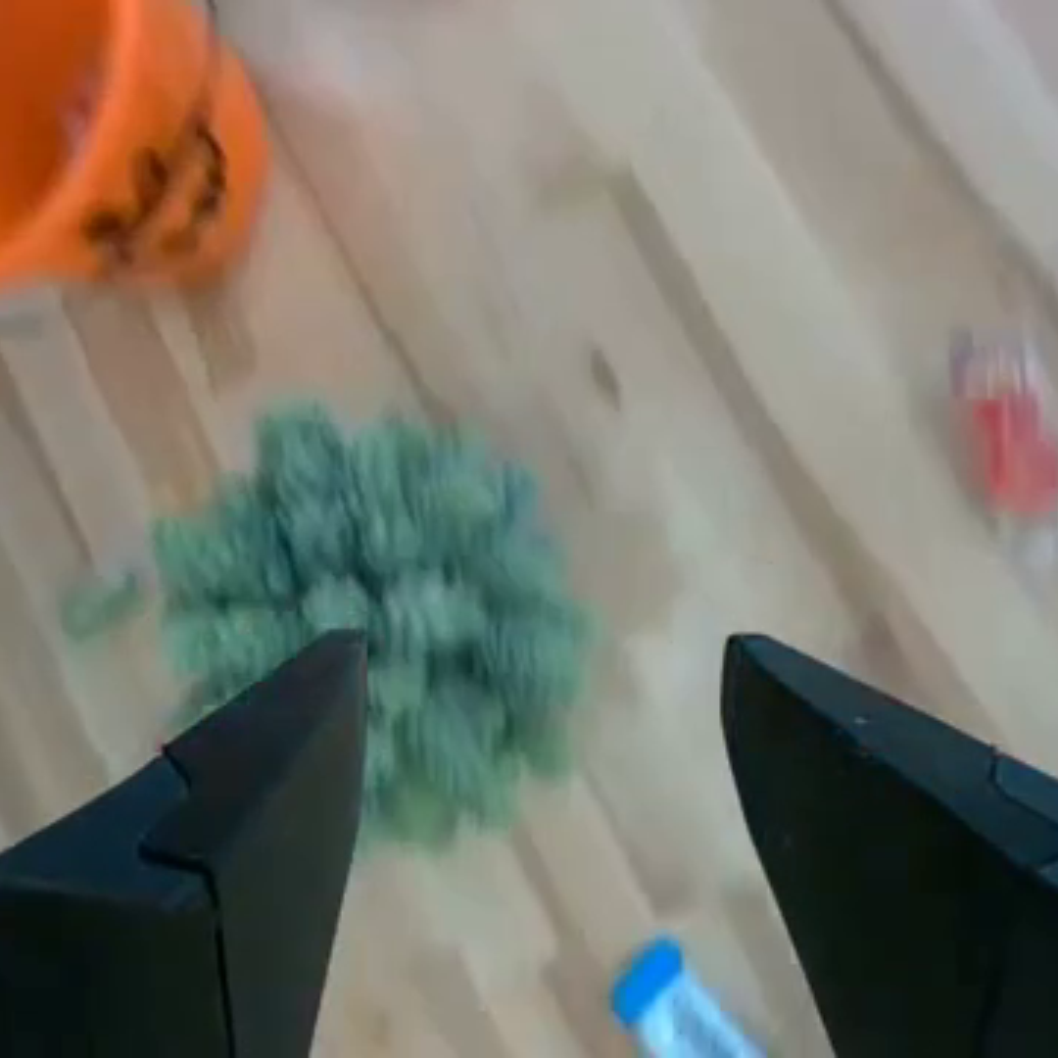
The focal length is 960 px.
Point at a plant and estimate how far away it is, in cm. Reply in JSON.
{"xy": [377, 533], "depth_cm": 28.5}
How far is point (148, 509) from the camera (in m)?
0.454
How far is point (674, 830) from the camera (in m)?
0.375
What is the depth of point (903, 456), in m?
0.343
